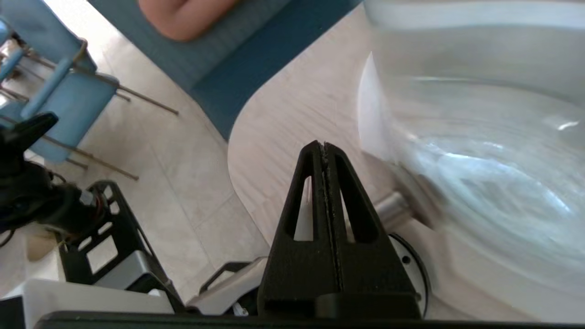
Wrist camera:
Of the point at (156, 80) and the point at (335, 64), the one nearer the lens is the point at (335, 64).
The segment joining the point at (156, 80) and the point at (232, 13) has a length of 1.35 m.
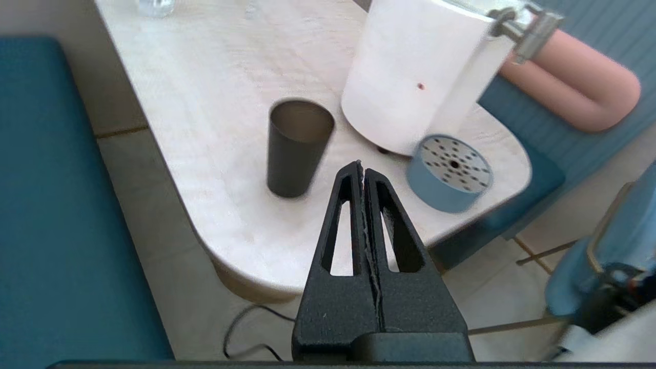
Of the point at (243, 314) and the point at (596, 181), the one nearer the lens is the point at (243, 314).
The segment joining the point at (201, 344) and the point at (243, 314) has a length of 0.14 m.
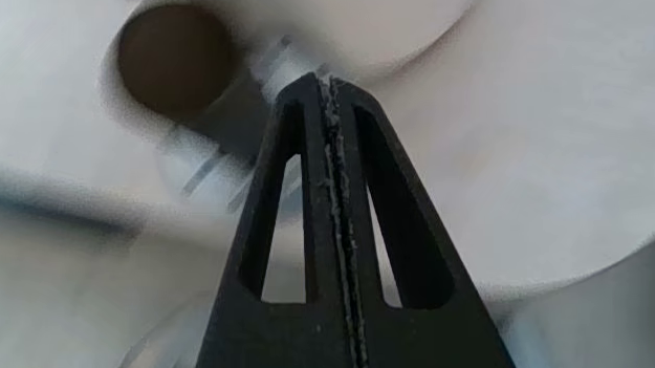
Of the point at (53, 71) and the point at (15, 286), the one nearer the lens is the point at (53, 71).
The segment joining the point at (53, 71) and the point at (431, 114) has a length of 0.31 m.
